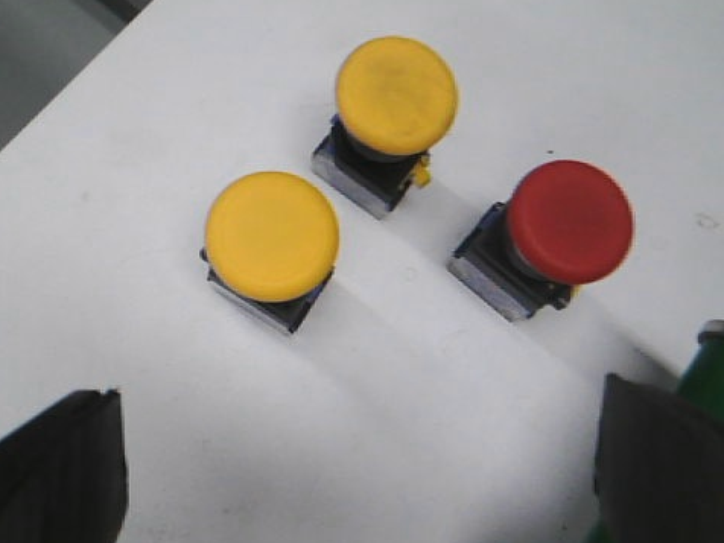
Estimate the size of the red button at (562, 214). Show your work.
True span ≈ 3.8 cm
Edge pixels: (525, 177), (615, 267)
Span in pixels = √((615 - 525)² + (267 - 177)²) = 127 px
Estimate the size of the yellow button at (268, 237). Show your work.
True span ≈ 3.8 cm
Edge pixels: (206, 237), (338, 237)
Span in pixels = 338 - 206 = 132 px
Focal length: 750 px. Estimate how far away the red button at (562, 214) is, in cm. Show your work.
Distance = focal length · true span / span in pixels = 750 · 3.8 / 127 = 22.4 cm
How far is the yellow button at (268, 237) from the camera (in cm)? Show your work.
Distance = focal length · true span / span in pixels = 750 · 3.8 / 132 = 21.6 cm
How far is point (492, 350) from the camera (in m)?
0.293
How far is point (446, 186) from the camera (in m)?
0.306
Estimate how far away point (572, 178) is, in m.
0.231
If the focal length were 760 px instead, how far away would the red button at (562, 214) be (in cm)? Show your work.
Distance = focal length · true span / span in pixels = 760 · 3.8 / 127 = 22.7 cm
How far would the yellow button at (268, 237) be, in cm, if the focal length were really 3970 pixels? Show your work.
Distance = focal length · true span / span in pixels = 3970 · 3.8 / 132 = 114.3 cm
